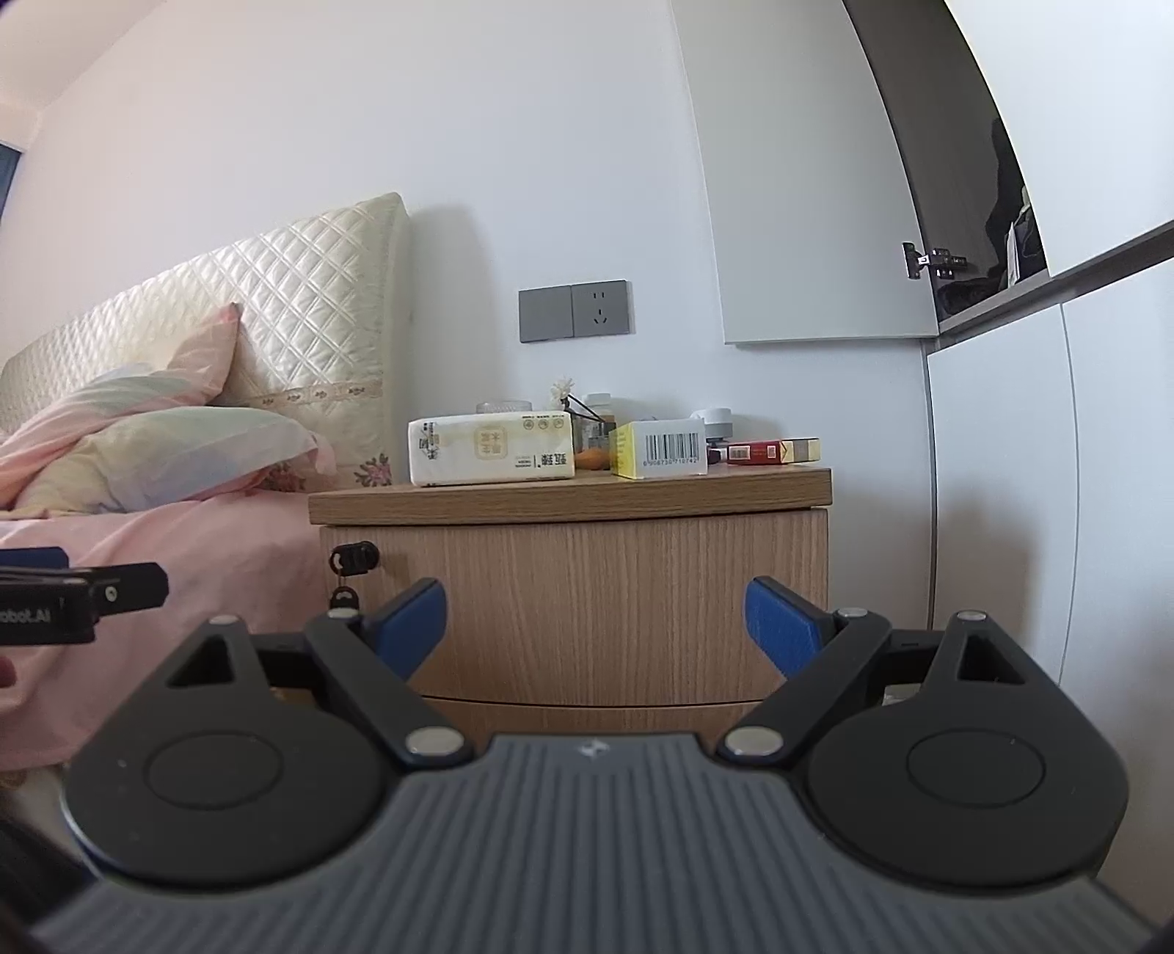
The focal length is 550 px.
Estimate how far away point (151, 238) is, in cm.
94.3
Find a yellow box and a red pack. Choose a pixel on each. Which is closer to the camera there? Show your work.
Yellow box: at (661, 448), depth ≈ 35.8 cm
Red pack: at (764, 452), depth ≈ 47.9 cm
Compare the depths: 35.8 < 47.9
Closer: yellow box
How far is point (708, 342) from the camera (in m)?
0.776
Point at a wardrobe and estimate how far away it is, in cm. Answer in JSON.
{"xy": [1028, 478], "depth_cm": 46.3}
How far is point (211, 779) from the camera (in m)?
0.040
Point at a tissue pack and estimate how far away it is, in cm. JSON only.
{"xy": [492, 448], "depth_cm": 42.2}
